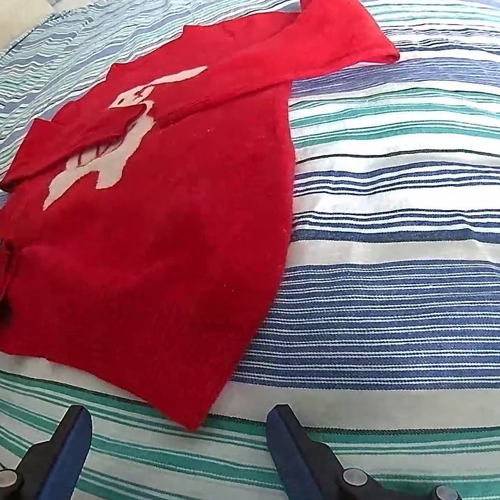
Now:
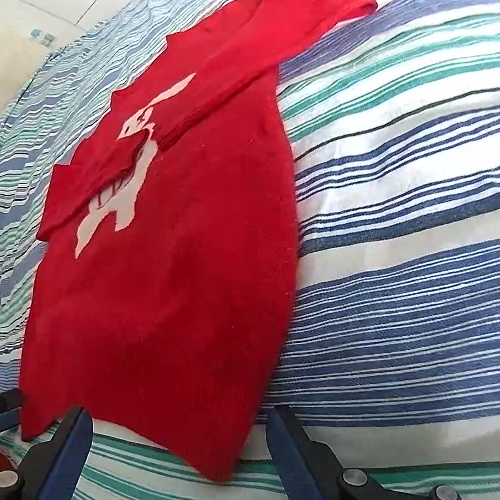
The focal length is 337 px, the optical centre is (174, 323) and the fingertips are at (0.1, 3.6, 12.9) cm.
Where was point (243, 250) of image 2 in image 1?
[238, 228]
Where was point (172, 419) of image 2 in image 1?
[146, 370]
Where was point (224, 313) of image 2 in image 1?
[213, 278]
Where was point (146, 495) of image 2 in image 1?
[111, 446]
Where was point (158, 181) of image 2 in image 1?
[152, 153]
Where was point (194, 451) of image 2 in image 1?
[169, 401]
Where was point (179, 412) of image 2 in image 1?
[155, 364]
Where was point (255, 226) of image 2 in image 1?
[251, 209]
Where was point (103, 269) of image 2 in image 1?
[77, 223]
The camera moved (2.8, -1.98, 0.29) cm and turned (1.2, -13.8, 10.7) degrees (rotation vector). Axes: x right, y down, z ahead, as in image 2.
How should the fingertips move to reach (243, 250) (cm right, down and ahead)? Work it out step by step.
Same point in image 1: (238, 228)
Lens distortion: small
Without the rotation = (238, 228) rotated by (-1.2, 13.8, -10.7) degrees = (307, 210)
Disparity in x = 307 - 243 = 64 px
Pixels from centre = 307 - 174 = 133 px
Depth = (focal length × move right - pixels from centre × move ahead) / disparity = (337 × 2.8 - 133 × 0.29) / 64 = (943.6 - 38.57) / 64 = 905.03 / 64 = 14.1 cm
Right of the camera = (x - centre x) × depth / focal length = (243 - 174) × 14.1 / 337 = 2.9 cm
Down from the camera = (y - centre y) × depth / focal length = (250 - 323) × 14.1 / 337 = -3.1 cm
Offset = (right, down, depth) - fingertips = (2.9, -3.1, 14.1) - (0.1, 3.6, 12.9) = (2.8, -6.7, 1.2) cm
Is that point where the fingertips would close? no
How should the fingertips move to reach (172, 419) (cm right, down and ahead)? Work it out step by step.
Same point in image 1: (146, 370)
Lens distortion: small
Without the rotation = (146, 370) rotated by (-1.2, 13.8, -10.7) degrees = (237, 375)
Disparity in x = 237 - 172 = 65 px
Pixels from centre = 237 - 174 = 63 px
Depth = (focal length × move right - pixels from centre × move ahead) / disparity = (337 × 2.8 - 63 × 0.29) / 65 = (943.6 - 18.27) / 65 = 925.33 / 65 = 14.2 cm
Right of the camera ≈ -0.1 cm
Down from the camera ≈ 4.2 cm
Offset = (right, down, depth) - fingertips = (-0.1, 4.2, 14.2) - (0.1, 3.6, 12.9) = (-0.2, 0.6, 1.3) cm
Is that point where the fingertips would close? maybe
